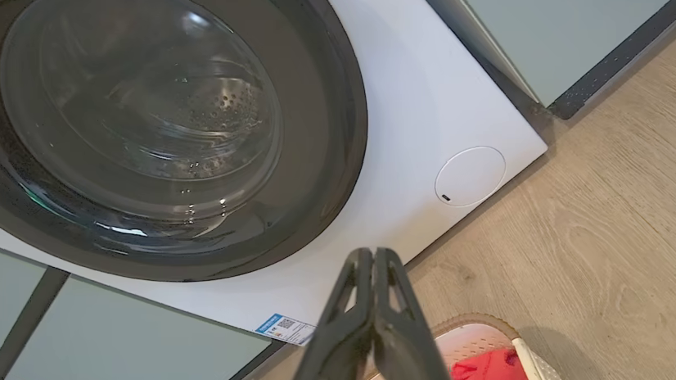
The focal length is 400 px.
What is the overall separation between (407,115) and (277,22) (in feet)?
0.674

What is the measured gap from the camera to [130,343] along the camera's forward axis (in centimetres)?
76.5

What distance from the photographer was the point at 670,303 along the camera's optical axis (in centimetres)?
41.1

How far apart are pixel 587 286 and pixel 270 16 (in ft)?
1.625

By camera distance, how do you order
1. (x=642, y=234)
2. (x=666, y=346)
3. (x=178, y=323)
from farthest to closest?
(x=178, y=323), (x=642, y=234), (x=666, y=346)

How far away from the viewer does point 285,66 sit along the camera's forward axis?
45.1 cm

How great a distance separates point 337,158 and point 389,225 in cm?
18.6

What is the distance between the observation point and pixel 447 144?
0.571m

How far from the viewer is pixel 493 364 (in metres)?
0.431

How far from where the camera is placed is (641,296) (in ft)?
1.430

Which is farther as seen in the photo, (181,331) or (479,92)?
(181,331)

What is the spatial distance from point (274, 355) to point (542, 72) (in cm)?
81.1

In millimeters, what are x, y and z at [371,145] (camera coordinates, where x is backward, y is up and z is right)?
(-552, 61, 47)

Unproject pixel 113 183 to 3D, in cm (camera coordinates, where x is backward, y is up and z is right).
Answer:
(-55.5, 0.8, -29.9)

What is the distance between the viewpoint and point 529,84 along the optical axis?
0.547m

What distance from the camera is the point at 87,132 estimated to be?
20.16 inches

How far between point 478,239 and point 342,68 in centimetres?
38.0

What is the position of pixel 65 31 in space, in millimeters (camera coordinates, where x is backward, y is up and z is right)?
(-437, 167, -287)

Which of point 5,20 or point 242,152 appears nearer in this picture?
point 5,20

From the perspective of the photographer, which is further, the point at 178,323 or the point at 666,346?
the point at 178,323

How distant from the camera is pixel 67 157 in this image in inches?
20.48

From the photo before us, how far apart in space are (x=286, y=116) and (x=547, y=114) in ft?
1.287

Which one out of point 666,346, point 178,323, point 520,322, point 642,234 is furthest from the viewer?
point 178,323
